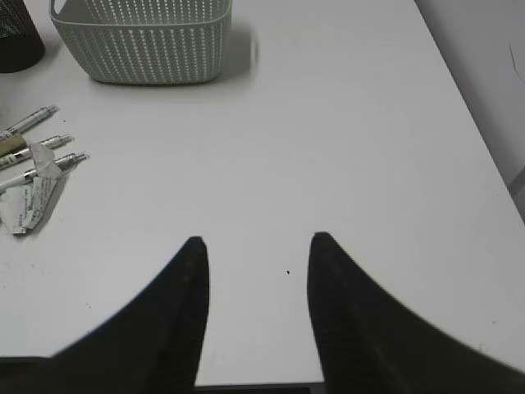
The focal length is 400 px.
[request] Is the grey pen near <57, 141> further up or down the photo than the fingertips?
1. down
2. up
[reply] 2
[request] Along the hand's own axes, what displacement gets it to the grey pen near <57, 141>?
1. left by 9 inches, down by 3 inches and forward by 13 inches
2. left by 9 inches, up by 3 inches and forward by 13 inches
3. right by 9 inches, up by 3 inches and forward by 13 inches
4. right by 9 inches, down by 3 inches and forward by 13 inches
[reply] 1
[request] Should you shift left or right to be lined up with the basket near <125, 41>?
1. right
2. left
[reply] 2
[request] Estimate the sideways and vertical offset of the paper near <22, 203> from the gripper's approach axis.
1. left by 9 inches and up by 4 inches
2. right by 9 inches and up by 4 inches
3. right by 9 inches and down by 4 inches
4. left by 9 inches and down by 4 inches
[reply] 4
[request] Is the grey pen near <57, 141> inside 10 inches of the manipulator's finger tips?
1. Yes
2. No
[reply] 2
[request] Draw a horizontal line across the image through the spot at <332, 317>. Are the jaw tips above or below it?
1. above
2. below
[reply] 1
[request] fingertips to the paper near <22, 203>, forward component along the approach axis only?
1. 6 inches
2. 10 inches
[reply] 2
